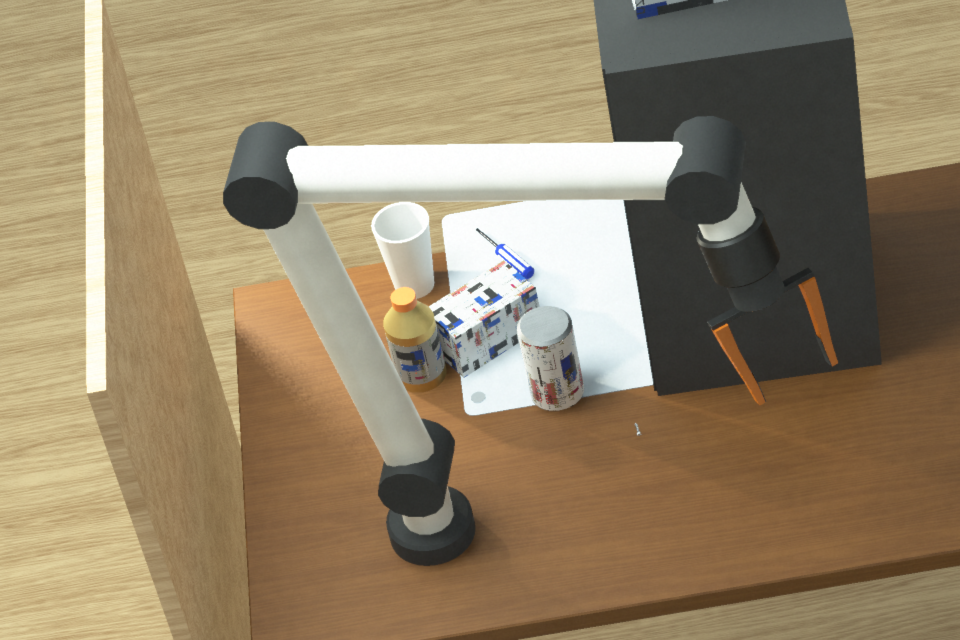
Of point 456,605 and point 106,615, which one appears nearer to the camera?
point 456,605

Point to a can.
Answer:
[550, 358]

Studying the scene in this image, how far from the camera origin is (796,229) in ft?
11.837

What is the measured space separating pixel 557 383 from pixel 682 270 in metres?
0.227

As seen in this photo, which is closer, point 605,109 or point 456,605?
point 456,605

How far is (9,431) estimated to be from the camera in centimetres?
506.3

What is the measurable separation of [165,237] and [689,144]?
2.845 ft

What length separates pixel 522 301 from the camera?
3.851 meters

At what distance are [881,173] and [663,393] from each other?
1.487 metres

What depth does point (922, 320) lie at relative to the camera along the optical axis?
12.523 feet

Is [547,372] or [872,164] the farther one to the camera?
[872,164]

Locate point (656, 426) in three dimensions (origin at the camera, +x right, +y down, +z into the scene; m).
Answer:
(0.210, 0.127, 3.762)

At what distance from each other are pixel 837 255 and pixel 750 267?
36.4 cm

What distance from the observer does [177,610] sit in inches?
137.66

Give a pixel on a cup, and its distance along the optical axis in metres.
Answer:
(406,246), 3.894 metres

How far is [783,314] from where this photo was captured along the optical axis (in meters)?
3.706

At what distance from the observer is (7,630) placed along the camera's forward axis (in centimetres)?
477.2

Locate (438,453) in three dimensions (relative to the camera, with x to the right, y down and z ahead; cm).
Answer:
(-4.7, 15.2, 359.0)

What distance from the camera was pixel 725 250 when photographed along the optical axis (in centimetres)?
329.2
